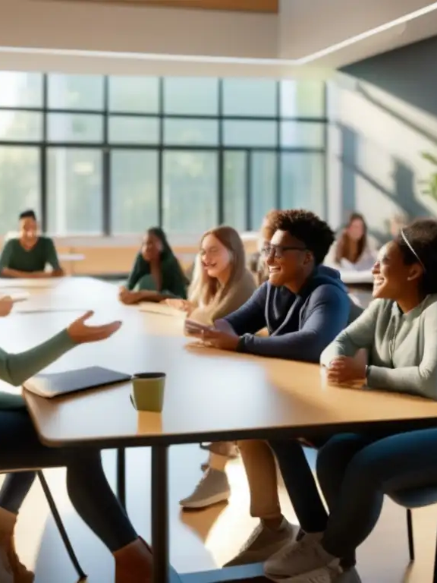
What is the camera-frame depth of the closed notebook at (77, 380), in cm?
258.2
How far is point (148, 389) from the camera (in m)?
2.199
